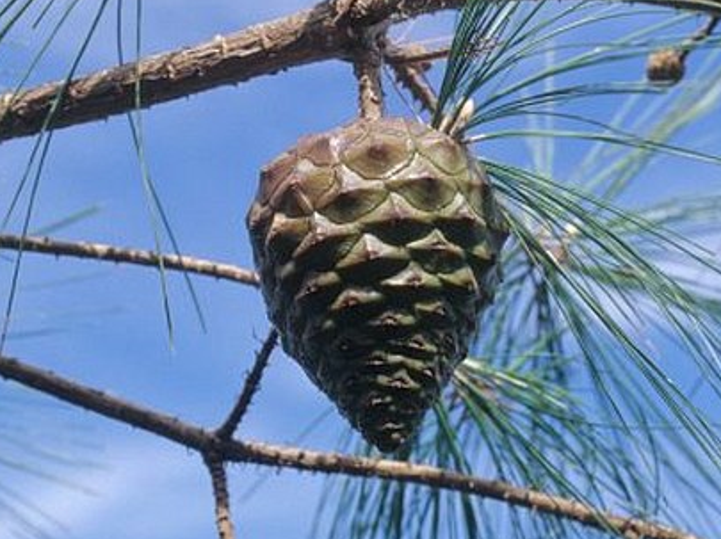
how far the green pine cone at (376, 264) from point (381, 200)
2.5 cm
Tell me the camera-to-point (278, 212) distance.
101.2 cm
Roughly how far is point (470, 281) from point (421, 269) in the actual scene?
2.4 cm
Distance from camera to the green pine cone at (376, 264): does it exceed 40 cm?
Yes
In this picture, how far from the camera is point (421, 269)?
100.3 cm
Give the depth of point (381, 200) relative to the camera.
99.9 cm
